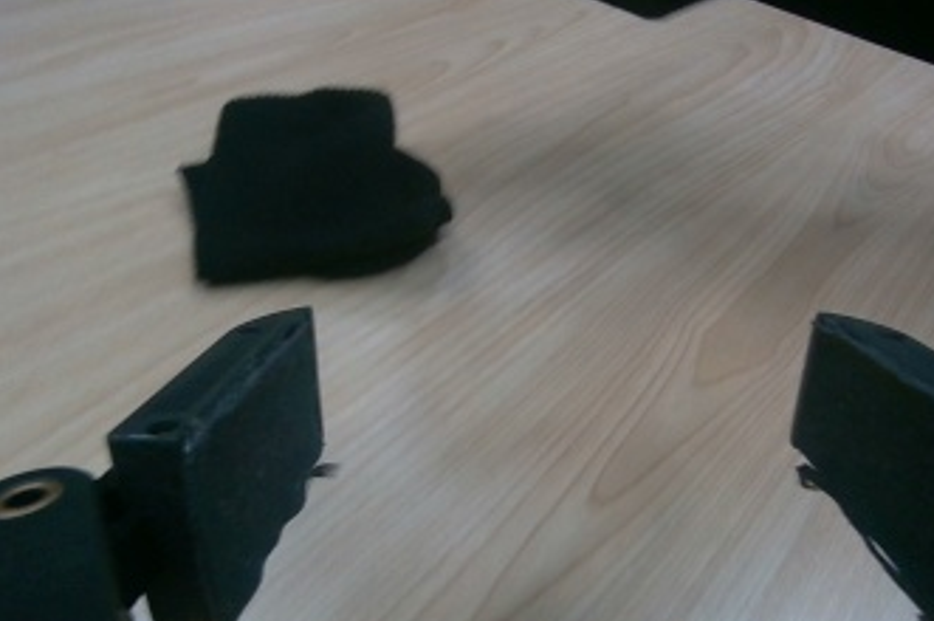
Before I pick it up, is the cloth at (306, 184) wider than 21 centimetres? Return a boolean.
false
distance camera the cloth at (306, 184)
Somewhere near 0.221 metres.
